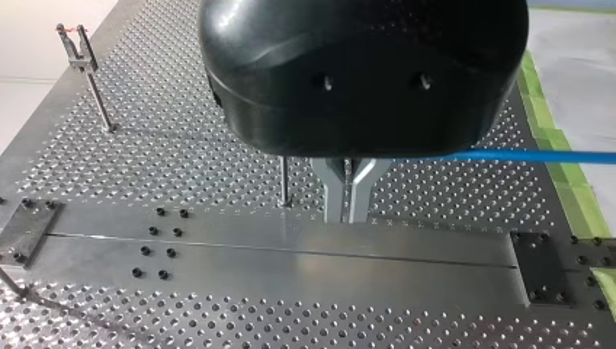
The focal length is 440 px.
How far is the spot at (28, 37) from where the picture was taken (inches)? 65.5 inches.
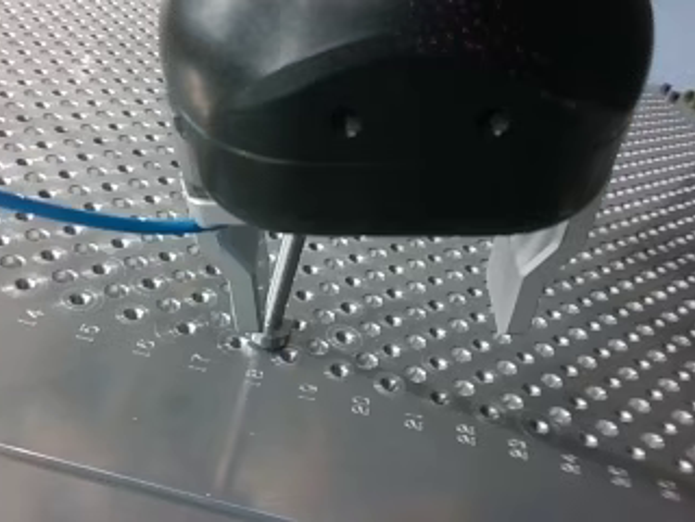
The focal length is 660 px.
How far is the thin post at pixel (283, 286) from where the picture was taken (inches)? 9.4 inches.
